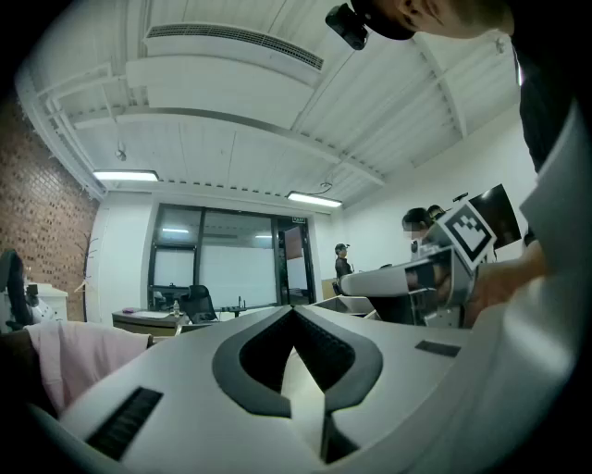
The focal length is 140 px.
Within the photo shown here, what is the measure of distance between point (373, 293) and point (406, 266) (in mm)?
44

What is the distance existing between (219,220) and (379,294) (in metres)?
3.33

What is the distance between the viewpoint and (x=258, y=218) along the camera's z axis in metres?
3.39

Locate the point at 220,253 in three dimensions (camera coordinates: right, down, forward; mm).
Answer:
(-1584, 360, 2730)

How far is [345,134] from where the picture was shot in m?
1.76

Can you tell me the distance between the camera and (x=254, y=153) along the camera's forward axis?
6.492ft

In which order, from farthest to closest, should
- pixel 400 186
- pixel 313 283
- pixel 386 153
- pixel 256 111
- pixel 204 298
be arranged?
pixel 313 283
pixel 400 186
pixel 386 153
pixel 204 298
pixel 256 111

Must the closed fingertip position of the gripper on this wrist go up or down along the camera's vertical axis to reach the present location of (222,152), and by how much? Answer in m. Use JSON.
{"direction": "up", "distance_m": 1.355}

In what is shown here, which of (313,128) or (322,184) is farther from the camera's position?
(322,184)

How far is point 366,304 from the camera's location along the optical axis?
0.45m

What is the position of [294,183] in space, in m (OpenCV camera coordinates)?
(-0.024, -1.132, 2.901)

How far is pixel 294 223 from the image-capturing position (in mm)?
3776

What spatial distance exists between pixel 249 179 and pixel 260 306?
2674 millimetres

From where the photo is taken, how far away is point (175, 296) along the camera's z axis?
1970 mm

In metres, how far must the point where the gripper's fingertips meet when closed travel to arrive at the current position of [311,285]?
3.63

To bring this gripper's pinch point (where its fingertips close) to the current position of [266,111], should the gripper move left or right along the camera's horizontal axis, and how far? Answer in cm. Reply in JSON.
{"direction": "left", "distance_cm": 28.4}

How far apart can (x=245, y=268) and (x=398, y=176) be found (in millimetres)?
3839

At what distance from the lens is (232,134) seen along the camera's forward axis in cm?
157.6

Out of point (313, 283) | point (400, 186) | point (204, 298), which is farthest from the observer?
point (313, 283)

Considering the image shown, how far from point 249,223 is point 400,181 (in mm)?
3487

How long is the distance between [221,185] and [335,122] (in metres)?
2.39

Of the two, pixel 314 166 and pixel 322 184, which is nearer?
pixel 314 166

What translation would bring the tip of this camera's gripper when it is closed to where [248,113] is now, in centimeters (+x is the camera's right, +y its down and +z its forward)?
(-46.2, -123.5, 93.7)

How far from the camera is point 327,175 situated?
8.811ft

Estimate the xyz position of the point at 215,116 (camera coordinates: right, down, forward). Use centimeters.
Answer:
(-86.7, -129.4, 110.0)

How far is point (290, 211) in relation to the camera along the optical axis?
142.70 inches

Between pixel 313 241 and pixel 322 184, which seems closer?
pixel 322 184
